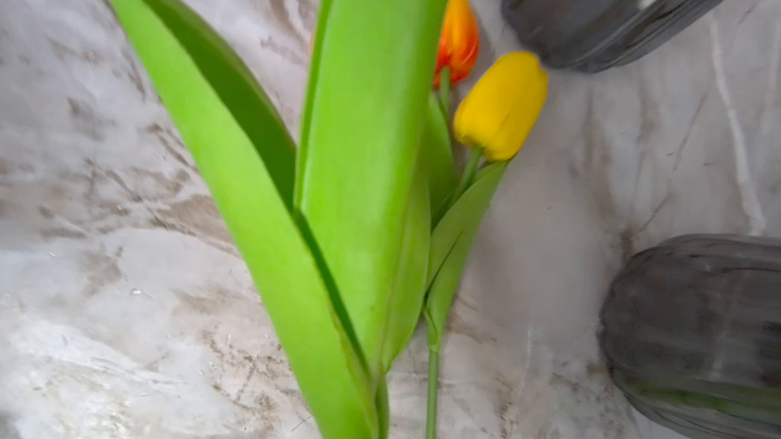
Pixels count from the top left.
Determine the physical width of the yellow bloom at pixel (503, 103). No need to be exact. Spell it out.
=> three centimetres
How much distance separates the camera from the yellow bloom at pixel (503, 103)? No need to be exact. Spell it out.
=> sixteen centimetres
